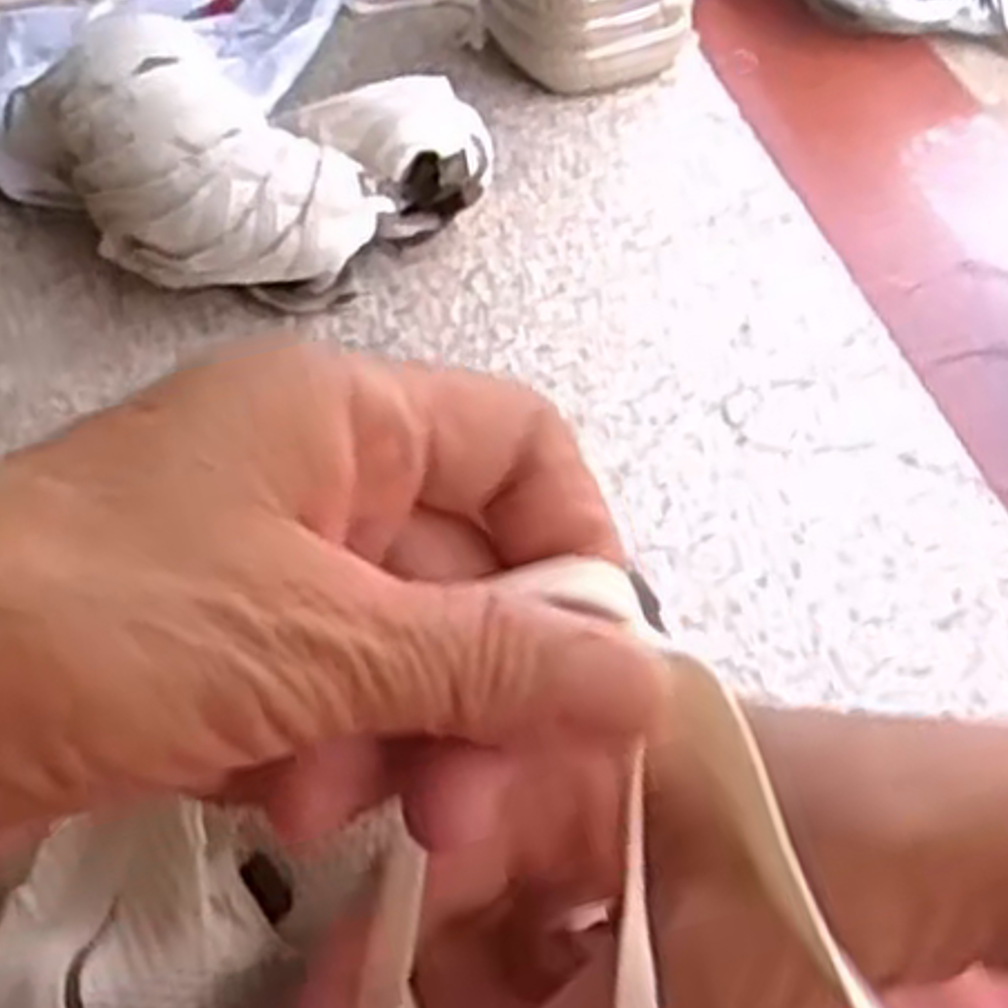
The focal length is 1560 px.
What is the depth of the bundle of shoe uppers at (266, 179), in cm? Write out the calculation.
Endpoints: (12, 100), (477, 201)
True size: about 40.4 cm
Apparent size = sqrt((477 - 12)^2 + (201 - 100)^2) = 476 px
Depth = focal length * true size / apparent size = 1560 * 40.4 / 476 = 132.4 cm
